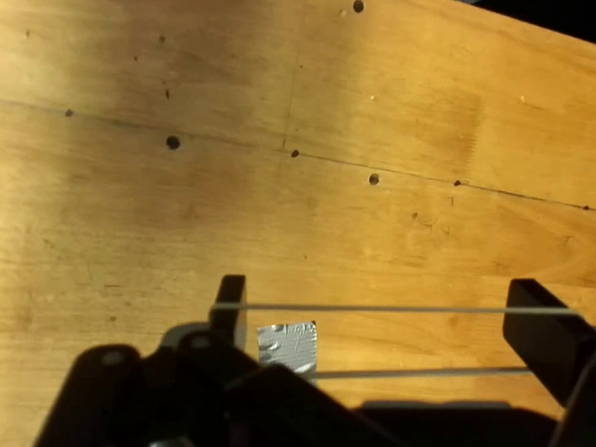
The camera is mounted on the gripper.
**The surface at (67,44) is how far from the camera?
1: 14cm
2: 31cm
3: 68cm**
2

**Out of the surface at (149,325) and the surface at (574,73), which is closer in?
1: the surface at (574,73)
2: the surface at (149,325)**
2

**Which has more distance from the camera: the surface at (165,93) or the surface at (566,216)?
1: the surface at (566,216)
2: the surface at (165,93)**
1

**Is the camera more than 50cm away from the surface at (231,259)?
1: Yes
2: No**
2

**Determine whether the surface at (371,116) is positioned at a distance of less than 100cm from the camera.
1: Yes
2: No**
1

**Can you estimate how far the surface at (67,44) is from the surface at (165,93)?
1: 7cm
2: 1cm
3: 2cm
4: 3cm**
1

